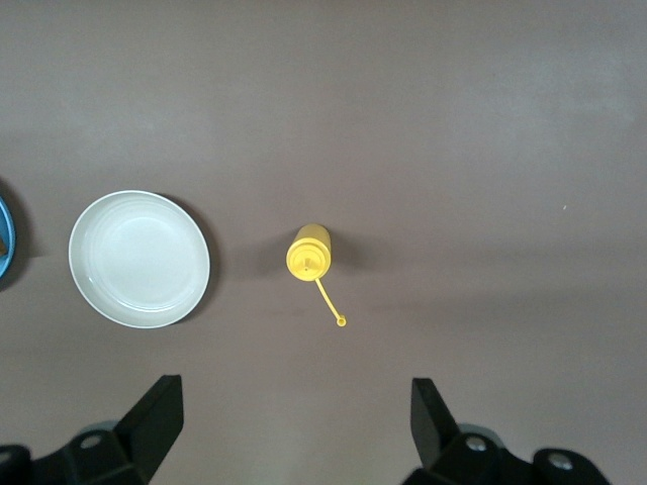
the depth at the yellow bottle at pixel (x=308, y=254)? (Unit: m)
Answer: 0.408
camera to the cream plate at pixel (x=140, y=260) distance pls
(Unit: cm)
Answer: 56.1
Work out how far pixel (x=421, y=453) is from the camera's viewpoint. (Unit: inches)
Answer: 5.2
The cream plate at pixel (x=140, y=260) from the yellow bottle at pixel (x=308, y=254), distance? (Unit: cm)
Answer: 29.3
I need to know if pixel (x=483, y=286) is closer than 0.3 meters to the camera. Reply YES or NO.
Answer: NO
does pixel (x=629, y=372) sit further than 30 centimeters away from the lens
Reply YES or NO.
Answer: YES
